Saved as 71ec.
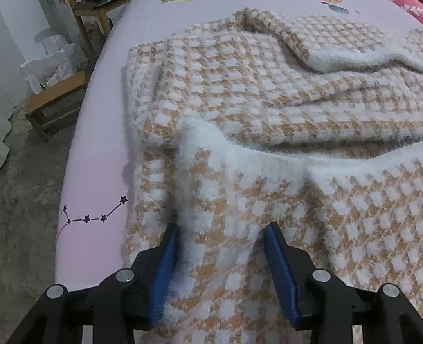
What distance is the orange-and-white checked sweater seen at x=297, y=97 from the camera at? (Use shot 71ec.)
14.3 cm

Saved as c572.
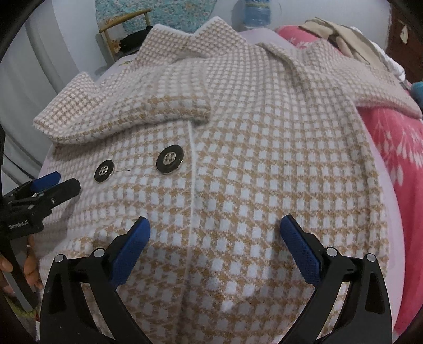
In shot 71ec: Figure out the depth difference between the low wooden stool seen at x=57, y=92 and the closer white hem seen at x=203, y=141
68.3 cm

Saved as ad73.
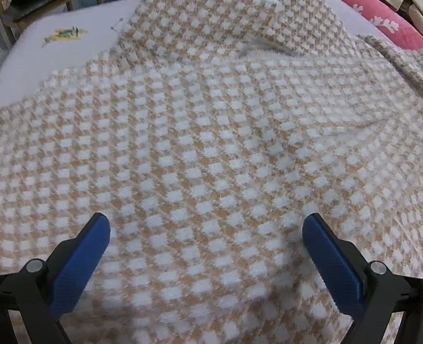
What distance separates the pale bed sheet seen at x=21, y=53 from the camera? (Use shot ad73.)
21.7 cm

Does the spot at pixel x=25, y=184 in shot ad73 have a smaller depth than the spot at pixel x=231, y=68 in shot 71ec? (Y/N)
Y

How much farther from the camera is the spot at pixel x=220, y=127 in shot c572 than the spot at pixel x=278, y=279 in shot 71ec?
7.1 cm

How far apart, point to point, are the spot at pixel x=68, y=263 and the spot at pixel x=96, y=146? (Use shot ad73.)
9.2 cm

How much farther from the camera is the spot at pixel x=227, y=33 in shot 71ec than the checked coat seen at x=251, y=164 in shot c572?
4.1 cm

